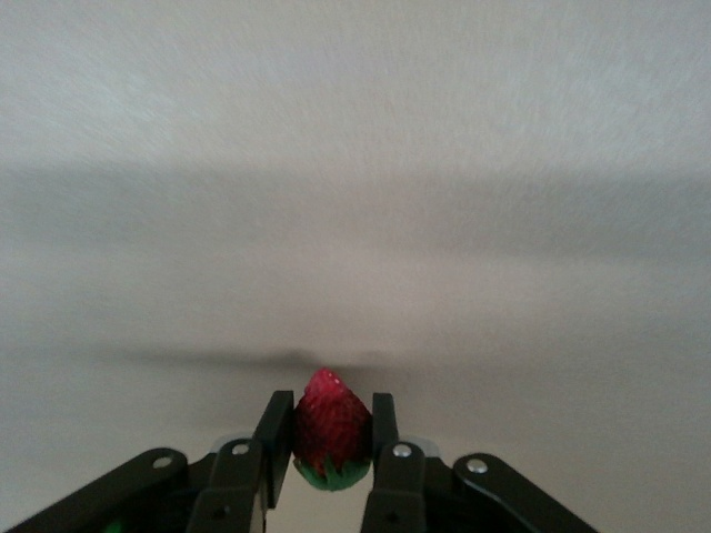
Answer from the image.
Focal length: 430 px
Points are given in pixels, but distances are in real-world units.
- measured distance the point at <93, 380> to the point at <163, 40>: 14 centimetres
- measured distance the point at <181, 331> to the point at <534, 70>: 16 centimetres
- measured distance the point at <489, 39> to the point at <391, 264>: 8 centimetres
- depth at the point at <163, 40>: 15 centimetres
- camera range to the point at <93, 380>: 18 centimetres
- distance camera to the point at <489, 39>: 14 centimetres
